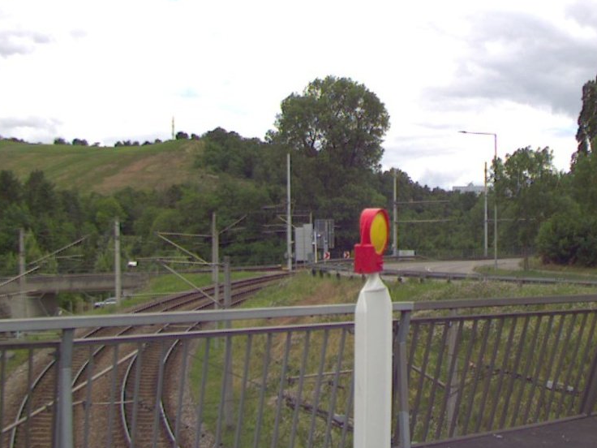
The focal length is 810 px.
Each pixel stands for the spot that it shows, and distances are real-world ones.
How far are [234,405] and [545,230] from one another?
44.6m

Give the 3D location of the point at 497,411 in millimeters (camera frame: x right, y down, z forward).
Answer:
(5501, 4969, 21574)

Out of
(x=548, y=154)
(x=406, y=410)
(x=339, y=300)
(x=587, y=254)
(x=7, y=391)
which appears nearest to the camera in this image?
(x=406, y=410)

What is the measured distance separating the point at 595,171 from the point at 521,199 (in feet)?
24.1

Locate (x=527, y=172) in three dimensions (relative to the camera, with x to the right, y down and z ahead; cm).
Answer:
(1670, -356, 5736)

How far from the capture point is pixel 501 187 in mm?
57580

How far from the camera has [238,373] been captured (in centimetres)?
3399

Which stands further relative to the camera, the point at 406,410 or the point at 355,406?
the point at 355,406

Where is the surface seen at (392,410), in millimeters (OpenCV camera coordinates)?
(2954, 5574, 24640)

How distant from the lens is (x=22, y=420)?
29.3 metres

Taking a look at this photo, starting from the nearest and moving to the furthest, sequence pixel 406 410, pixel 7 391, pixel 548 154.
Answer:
pixel 406 410, pixel 7 391, pixel 548 154

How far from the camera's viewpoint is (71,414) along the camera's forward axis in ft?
100

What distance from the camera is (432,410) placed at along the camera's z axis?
2317 centimetres

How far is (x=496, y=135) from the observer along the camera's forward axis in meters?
66.1

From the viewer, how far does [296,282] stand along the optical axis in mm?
49384

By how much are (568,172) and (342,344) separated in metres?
33.4

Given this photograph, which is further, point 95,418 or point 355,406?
point 95,418

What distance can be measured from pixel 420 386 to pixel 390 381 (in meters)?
1.78

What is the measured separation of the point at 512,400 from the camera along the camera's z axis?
21584 mm

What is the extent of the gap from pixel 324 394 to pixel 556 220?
148ft

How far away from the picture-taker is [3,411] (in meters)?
30.0

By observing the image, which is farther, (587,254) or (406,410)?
(587,254)

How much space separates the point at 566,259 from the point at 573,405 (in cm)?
5000
